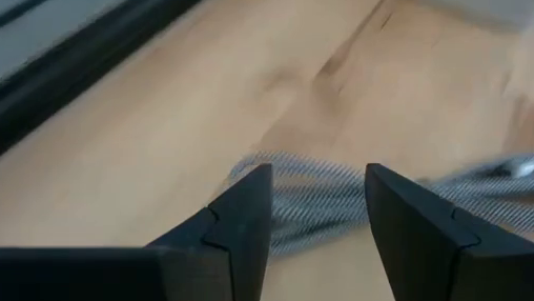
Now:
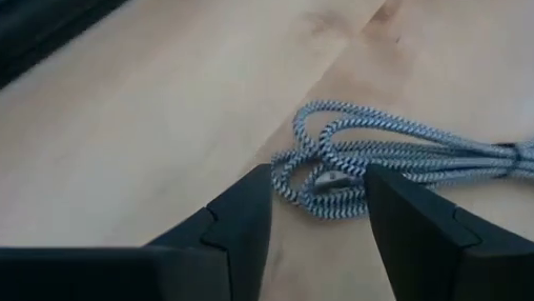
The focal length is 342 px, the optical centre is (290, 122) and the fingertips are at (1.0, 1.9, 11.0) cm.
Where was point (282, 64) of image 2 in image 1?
[237, 117]
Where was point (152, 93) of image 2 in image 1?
[131, 146]
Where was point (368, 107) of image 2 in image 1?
[305, 155]
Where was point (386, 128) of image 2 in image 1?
[318, 173]
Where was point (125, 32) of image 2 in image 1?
[111, 95]
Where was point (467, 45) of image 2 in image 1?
[404, 91]
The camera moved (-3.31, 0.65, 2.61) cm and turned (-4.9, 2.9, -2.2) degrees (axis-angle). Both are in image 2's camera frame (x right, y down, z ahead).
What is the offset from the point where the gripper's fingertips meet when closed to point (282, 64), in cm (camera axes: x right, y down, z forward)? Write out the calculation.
In image 1: (237, 117)
Lens distortion: small
With the camera's turn undone = (237, 117) rotated by (4.9, -2.9, 2.2) degrees = (220, 85)
Parallax in x = 220 - 282 = -62 px
Pixels from centre = 220 - 290 = -70 px
Depth = (focal length * move right - pixels from centre * move ahead) / parallax = (342 * (-3.31) - (-70) * 2.61) / (-62) = (-1132.02 - (-182.7)) / (-62) = -949.32 / (-62) = 15.3 cm
Right of the camera = (x - centre x) * depth / focal length = (282 - 290) * 15.3 / 342 = -0.4 cm
Down from the camera = (y - centre y) * depth / focal length = (64 - 122) * 15.3 / 342 = -2.6 cm
Offset = (right, down, depth) - fingertips = (-0.4, -2.6, 15.3) - (1.0, 1.9, 11.0) = (-1.4, -4.5, 4.3) cm
Between the fingers? no
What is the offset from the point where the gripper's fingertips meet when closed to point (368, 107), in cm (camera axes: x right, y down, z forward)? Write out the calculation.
In image 1: (305, 155)
Lens distortion: small
With the camera's turn undone = (305, 155) rotated by (4.9, -2.9, 2.2) degrees = (287, 126)
Parallax in x = 287 - 368 = -81 px
Pixels from centre = 287 - 290 = -3 px
Depth = (focal length * move right - pixels from centre * move ahead) / parallax = (342 * (-3.31) - (-3) * 2.61) / (-81) = (-1132.02 - (-7.83)) / (-81) = -1124.19 / (-81) = 13.9 cm
Right of the camera = (x - centre x) * depth / focal length = (368 - 290) * 13.9 / 342 = 3.2 cm
Down from the camera = (y - centre y) * depth / focal length = (107 - 122) * 13.9 / 342 = -0.6 cm
Offset = (right, down, depth) - fingertips = (3.2, -0.6, 13.9) - (1.0, 1.9, 11.0) = (2.2, -2.5, 2.9) cm
Between the fingers? no
